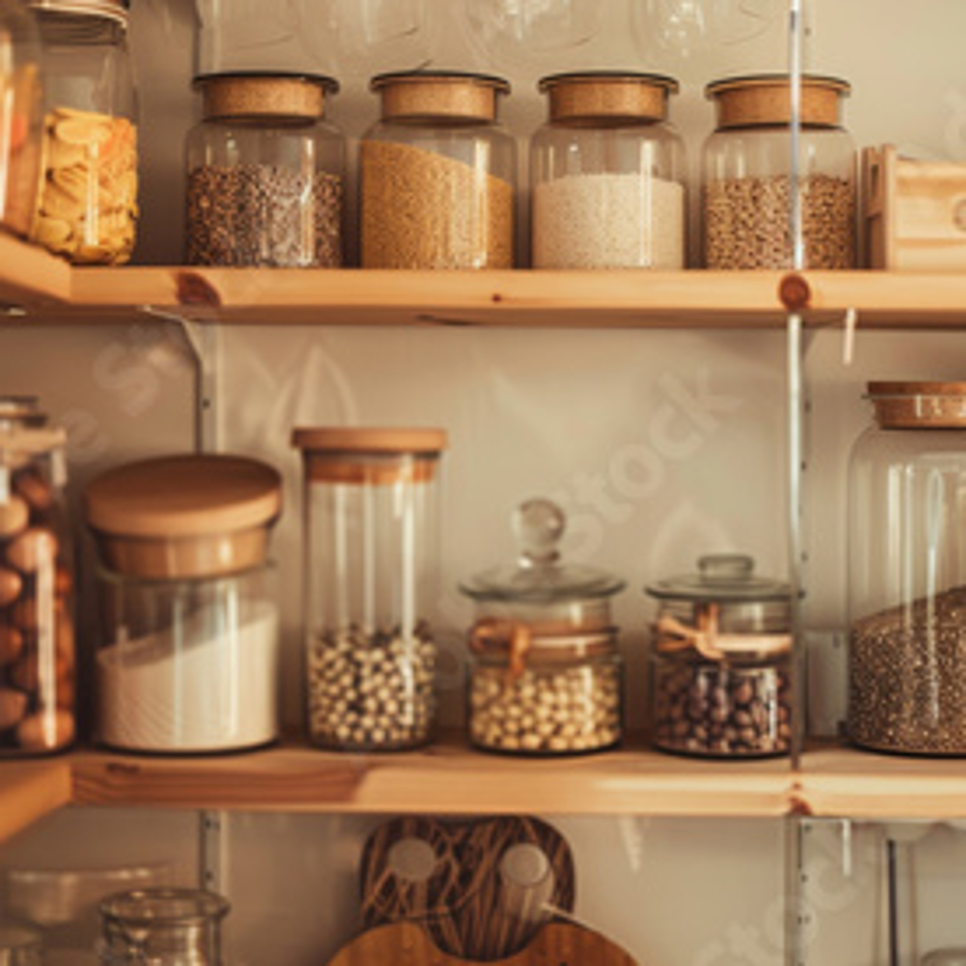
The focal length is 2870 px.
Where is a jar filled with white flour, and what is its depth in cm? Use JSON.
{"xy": [187, 603], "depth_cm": 177.3}
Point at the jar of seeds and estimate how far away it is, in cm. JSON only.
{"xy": [939, 572], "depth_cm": 183.2}
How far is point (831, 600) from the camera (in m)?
1.920
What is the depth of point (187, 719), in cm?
176.6
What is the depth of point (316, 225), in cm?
179.9
